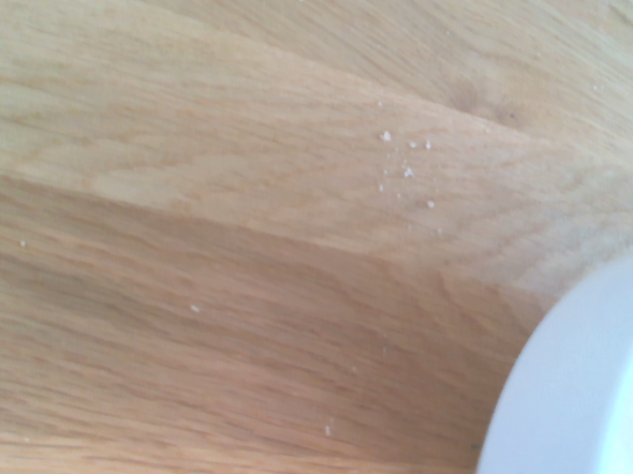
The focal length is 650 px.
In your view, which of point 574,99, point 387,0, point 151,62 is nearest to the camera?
point 151,62

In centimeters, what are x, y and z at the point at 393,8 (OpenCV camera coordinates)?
(2.2, -6.5, 18.5)

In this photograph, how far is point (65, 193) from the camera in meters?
0.136

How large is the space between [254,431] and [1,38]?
0.098m

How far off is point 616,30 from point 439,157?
0.098m

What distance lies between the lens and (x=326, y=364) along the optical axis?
15.1 centimetres

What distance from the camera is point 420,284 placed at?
167 mm

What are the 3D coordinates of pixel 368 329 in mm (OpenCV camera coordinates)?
(13, 23, 158)

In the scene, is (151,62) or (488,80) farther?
(488,80)

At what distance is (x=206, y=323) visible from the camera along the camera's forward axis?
0.465ft

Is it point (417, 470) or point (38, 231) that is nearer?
point (38, 231)

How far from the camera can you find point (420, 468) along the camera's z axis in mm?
156

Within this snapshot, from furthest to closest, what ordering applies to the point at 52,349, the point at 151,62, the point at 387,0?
1. the point at 387,0
2. the point at 151,62
3. the point at 52,349

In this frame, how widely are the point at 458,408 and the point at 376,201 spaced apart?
5.6 centimetres

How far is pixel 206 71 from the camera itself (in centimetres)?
15.6

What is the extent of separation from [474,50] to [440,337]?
88 millimetres

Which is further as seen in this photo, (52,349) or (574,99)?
(574,99)

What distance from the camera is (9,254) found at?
12.9 centimetres

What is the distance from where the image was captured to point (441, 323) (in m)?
0.167

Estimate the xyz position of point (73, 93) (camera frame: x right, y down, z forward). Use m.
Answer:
(-0.052, -0.031, 0.141)

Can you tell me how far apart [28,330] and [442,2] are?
144mm

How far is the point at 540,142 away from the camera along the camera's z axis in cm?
19.8

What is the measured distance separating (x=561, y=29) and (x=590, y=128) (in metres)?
0.034
